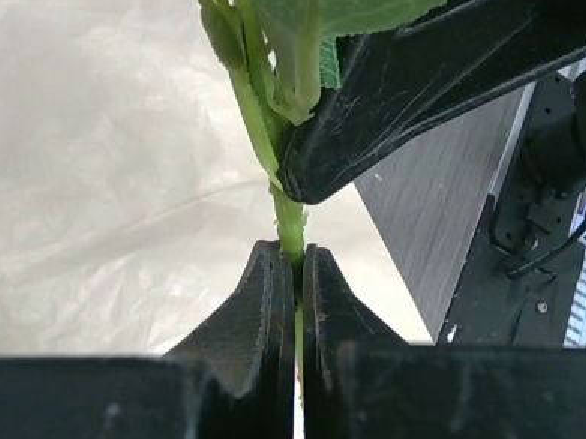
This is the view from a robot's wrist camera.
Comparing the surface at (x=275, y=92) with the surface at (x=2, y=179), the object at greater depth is the surface at (x=2, y=179).
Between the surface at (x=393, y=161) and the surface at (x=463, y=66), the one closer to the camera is the surface at (x=463, y=66).
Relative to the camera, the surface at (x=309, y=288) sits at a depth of one hundred ten millimetres.
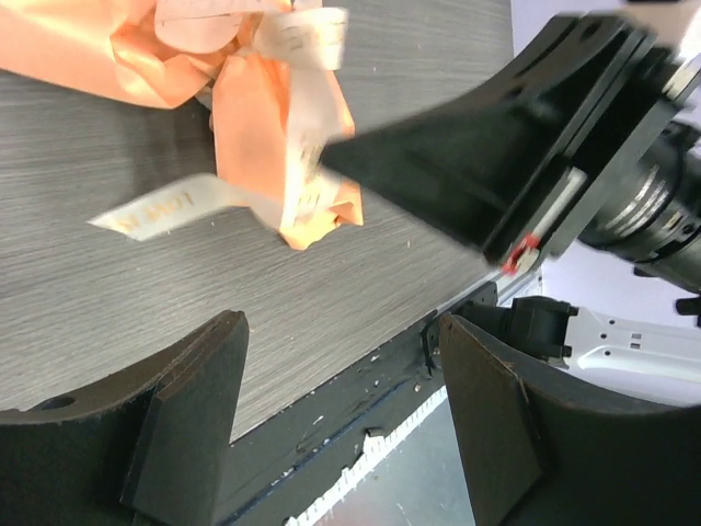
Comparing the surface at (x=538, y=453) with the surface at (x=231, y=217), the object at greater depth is the surface at (x=231, y=217).
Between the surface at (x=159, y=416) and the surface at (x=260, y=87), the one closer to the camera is the surface at (x=159, y=416).
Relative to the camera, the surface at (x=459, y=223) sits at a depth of one hundred eighty-eight millimetres.
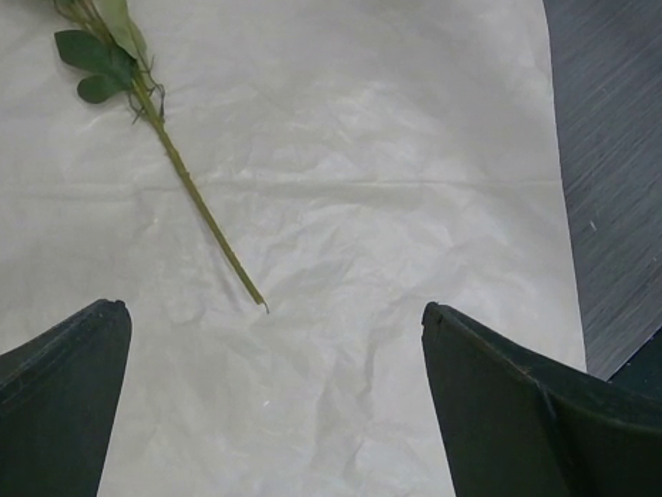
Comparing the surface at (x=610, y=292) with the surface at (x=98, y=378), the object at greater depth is the surface at (x=610, y=292).
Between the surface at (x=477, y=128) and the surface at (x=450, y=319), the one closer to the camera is the surface at (x=450, y=319).
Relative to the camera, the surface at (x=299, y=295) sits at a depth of four hundred nineteen millimetres.
